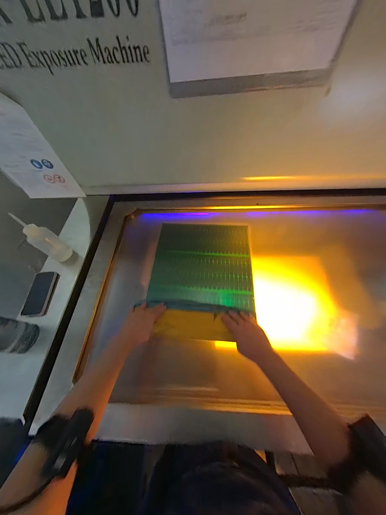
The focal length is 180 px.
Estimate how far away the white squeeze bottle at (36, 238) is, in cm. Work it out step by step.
Opposite edges: (8, 213), (72, 255)
Actual size across the view ~ 27.5 cm
Size in pixels = sqrt((72 - 8)**2 + (255 - 213)**2) = 77 px
Depth = focal length * actual size / size in pixels = 180 * 27.5 / 77 = 64.3 cm
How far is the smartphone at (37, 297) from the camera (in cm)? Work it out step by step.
Opposite edges: (50, 271), (31, 317)
Actual size across the view ~ 17.7 cm
Size in pixels = sqrt((50 - 31)**2 + (317 - 271)**2) = 50 px
Depth = focal length * actual size / size in pixels = 180 * 17.7 / 50 = 63.7 cm
